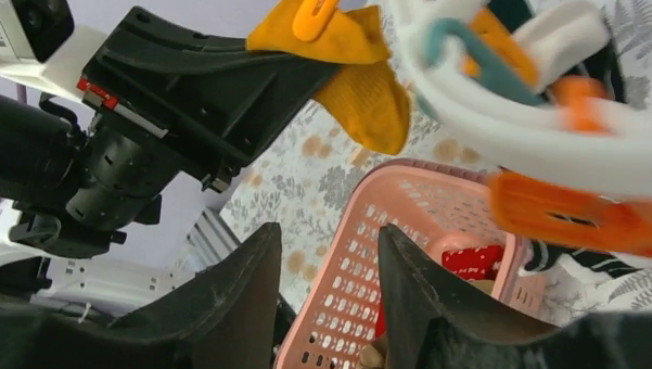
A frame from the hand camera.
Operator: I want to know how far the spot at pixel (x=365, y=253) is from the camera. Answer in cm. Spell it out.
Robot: Fifty-five centimetres.
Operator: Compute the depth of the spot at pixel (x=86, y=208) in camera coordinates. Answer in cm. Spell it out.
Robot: Thirty-two centimetres.
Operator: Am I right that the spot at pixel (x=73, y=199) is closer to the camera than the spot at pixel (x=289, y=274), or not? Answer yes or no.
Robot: Yes.
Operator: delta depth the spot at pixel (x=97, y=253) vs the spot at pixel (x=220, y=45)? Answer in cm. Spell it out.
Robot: Ten centimetres.
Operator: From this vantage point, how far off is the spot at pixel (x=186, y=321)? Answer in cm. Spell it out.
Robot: Seven centimetres.
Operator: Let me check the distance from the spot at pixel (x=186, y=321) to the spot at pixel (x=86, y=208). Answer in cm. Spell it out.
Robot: Twenty-eight centimetres.
